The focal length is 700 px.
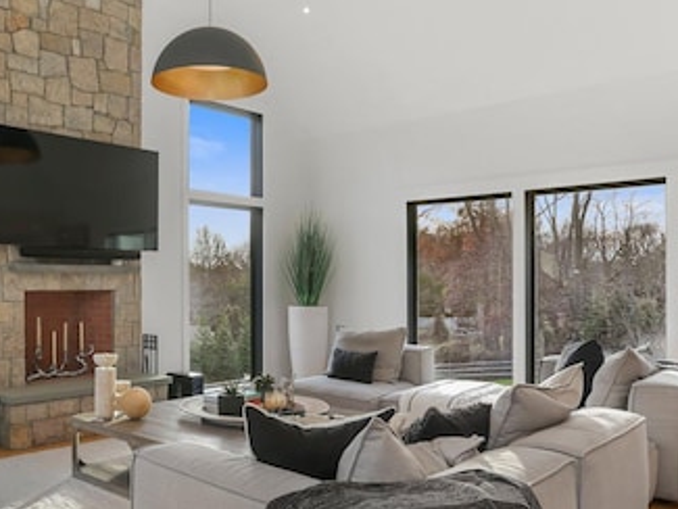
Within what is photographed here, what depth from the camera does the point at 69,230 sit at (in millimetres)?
5615

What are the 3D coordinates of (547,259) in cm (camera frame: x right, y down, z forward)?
(189, 6, 695)

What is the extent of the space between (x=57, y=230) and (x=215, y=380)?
2.62 meters

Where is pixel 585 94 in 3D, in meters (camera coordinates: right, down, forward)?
(2.05, -1.35, 6.54)

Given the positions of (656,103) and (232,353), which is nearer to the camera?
(656,103)

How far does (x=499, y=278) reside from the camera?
7225mm

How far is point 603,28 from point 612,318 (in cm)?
241

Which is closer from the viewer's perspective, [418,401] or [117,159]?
[418,401]

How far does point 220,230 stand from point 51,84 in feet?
8.05

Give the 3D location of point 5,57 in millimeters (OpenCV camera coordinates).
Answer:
(-2634, -1563, 5321)

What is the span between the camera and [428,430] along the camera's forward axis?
270 cm

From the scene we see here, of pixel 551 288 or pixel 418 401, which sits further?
pixel 551 288

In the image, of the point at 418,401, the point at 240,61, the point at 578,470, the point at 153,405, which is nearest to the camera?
the point at 578,470

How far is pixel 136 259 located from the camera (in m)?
6.20

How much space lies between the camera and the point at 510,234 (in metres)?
7.16

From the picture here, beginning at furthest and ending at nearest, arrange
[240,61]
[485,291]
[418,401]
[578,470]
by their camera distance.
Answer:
[485,291] → [418,401] → [240,61] → [578,470]

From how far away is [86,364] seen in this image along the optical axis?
603cm

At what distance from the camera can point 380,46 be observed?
23.0 feet

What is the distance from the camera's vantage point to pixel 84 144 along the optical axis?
226 inches

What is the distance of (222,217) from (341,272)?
1506mm

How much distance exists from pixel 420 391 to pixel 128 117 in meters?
3.48

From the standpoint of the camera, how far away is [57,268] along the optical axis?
562cm

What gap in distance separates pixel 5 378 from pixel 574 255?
16.7 ft
